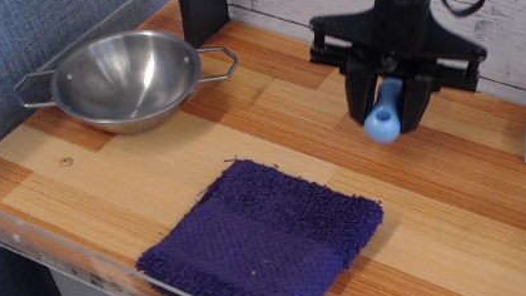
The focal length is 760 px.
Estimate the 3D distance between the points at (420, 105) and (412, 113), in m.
0.009
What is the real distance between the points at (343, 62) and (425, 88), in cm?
5.1
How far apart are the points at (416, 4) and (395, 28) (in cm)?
2.1
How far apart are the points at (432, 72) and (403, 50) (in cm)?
2.4
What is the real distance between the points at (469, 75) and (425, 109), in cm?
3.3
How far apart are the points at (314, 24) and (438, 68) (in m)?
0.077
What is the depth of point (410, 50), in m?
0.429
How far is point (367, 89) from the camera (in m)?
0.458
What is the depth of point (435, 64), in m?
0.441
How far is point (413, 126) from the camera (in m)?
0.471
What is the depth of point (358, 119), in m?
0.477
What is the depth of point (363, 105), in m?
0.465
